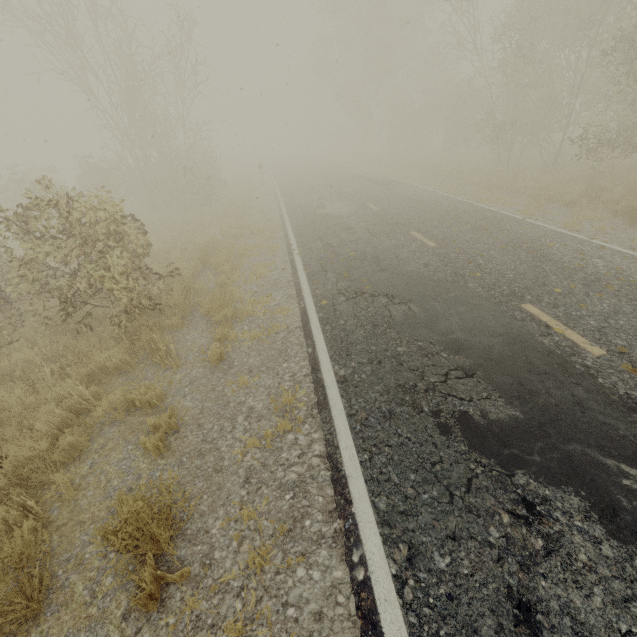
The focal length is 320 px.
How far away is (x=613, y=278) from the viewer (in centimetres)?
609

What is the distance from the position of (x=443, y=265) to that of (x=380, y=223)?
4.30 m

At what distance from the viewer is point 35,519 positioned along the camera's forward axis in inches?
144

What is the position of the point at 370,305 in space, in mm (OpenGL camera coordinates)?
(1034, 261, -6362)

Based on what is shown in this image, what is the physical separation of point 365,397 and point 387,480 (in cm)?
119

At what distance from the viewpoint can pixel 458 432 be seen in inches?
142

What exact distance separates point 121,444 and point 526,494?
15.8ft

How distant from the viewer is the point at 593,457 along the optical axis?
10.3 feet

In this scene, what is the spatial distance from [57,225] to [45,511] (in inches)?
206

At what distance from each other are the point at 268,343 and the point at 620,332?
18.1 feet

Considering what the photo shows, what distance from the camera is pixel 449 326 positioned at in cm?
534

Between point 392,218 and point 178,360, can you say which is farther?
point 392,218

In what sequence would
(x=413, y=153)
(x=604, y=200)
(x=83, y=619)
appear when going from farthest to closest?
(x=413, y=153) > (x=604, y=200) > (x=83, y=619)

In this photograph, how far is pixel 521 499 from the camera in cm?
292

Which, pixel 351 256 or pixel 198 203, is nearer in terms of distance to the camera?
pixel 351 256

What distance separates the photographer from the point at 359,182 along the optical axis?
19.5 m

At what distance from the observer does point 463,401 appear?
397cm

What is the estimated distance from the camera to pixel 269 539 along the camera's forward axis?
311 cm

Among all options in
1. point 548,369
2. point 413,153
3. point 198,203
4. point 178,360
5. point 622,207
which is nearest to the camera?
point 548,369

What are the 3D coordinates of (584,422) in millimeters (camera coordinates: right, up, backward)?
(2890, -1128, -3471)
